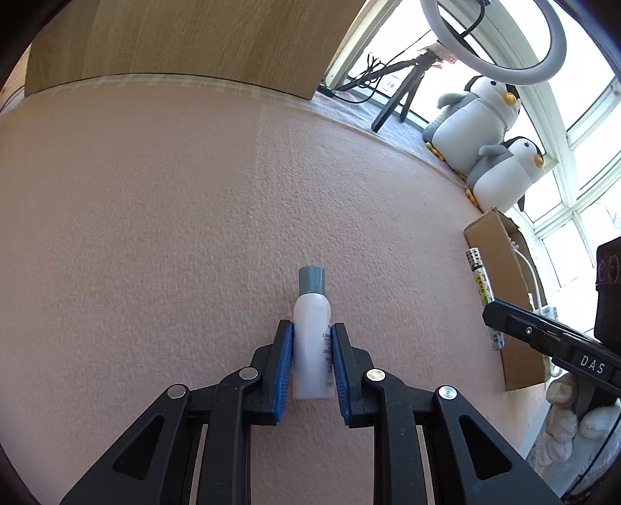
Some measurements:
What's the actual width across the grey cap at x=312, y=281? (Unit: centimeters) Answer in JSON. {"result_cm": 1.4}
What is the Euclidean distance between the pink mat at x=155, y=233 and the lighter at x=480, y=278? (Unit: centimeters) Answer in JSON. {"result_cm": 22.8}
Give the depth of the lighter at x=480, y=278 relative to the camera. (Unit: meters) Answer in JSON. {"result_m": 0.150}
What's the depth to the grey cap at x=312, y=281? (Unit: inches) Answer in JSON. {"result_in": 5.1}
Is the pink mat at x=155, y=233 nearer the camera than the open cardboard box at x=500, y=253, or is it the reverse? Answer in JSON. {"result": "pink mat"}
